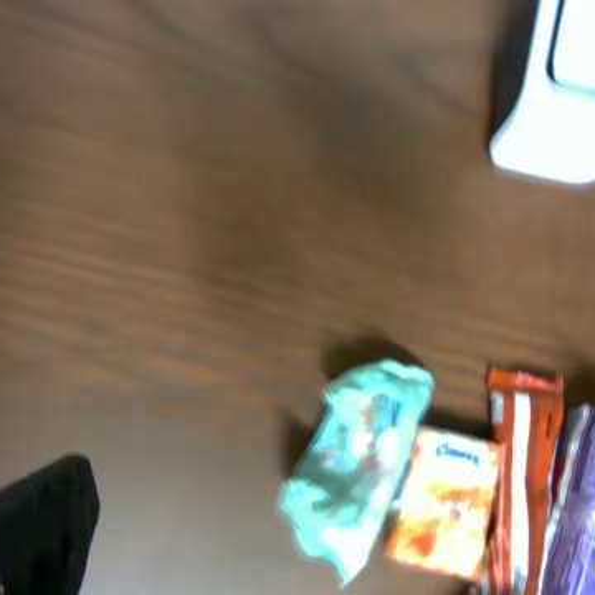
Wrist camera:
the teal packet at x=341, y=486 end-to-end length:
10.9 cm
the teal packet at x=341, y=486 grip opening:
5.1 cm
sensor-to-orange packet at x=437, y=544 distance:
28.6 cm
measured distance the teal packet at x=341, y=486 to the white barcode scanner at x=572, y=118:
25.4 cm
